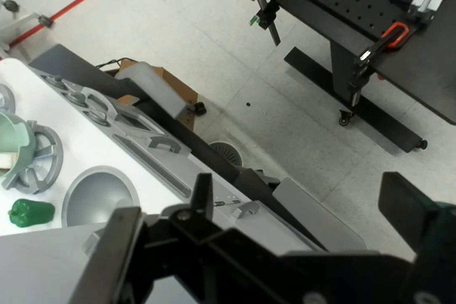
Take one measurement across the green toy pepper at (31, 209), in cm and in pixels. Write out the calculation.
Physical size: about 4.1 cm
Edges: (29, 226), (33, 200)
Apparent size = sqrt((33 - 29)^2 + (226 - 200)^2) = 26 px
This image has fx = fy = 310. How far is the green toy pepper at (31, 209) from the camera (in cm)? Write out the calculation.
Distance = focal length * physical size / apparent size = 310 * 4.1 / 26 = 48.9 cm
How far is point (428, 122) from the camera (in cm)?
119.7
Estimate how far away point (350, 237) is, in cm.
61.6
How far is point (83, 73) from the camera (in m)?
0.772
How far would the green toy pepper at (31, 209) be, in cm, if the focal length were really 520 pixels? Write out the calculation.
Distance = focal length * physical size / apparent size = 520 * 4.1 / 26 = 82.0 cm
